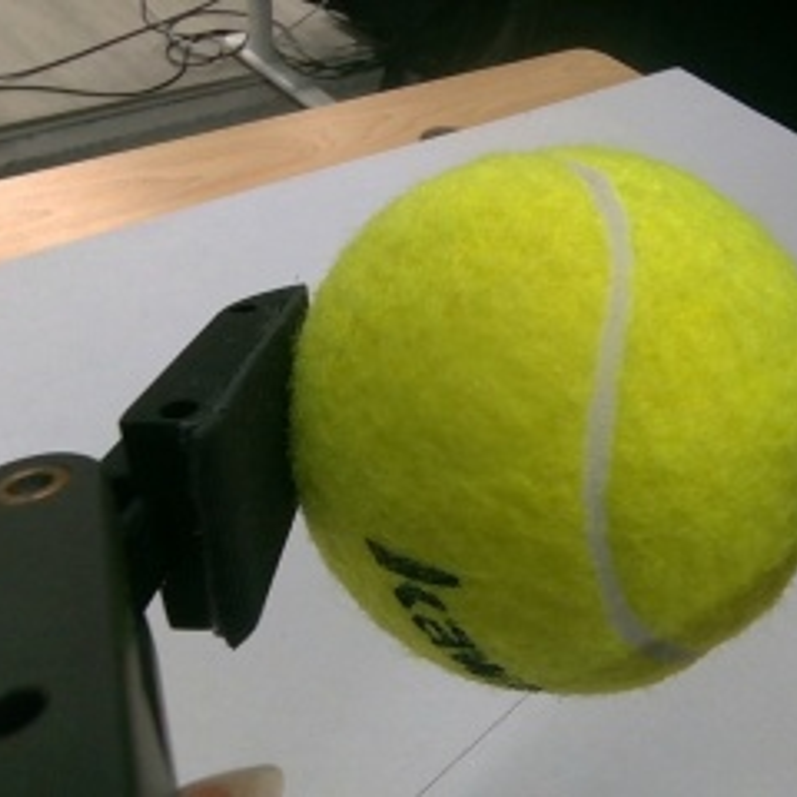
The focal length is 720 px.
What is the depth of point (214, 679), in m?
0.225
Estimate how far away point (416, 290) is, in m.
0.062
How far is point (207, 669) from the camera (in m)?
0.227
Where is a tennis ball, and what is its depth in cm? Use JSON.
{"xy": [569, 380], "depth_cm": 5.8}
